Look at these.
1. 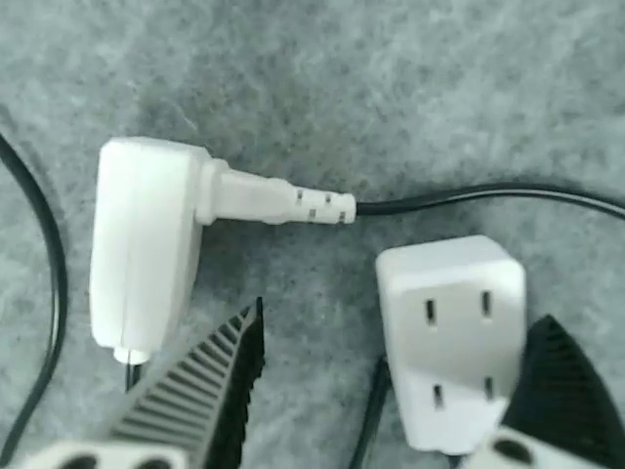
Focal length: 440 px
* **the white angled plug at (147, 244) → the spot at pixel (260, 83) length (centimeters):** 5.3
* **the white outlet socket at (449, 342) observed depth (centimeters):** 10.9
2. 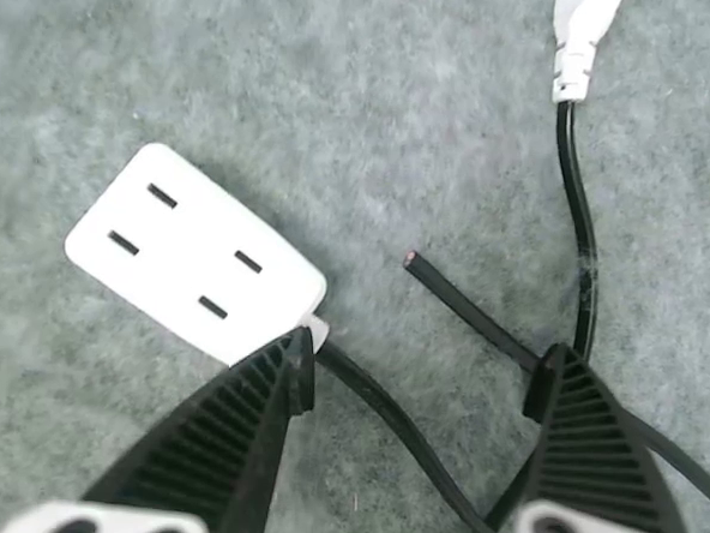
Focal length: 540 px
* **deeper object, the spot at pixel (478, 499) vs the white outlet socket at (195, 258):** spot at pixel (478, 499)
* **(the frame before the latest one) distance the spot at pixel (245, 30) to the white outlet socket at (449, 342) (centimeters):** 9.8
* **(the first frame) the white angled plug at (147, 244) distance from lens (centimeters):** 10.8
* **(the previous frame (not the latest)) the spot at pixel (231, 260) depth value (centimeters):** 13.5
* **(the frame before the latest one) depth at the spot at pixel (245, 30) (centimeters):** 12.0
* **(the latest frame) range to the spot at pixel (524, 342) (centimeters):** 15.1
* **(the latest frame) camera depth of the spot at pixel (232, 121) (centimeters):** 13.2
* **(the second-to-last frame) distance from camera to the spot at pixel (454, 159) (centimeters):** 12.0
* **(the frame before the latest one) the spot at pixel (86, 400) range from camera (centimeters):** 15.3
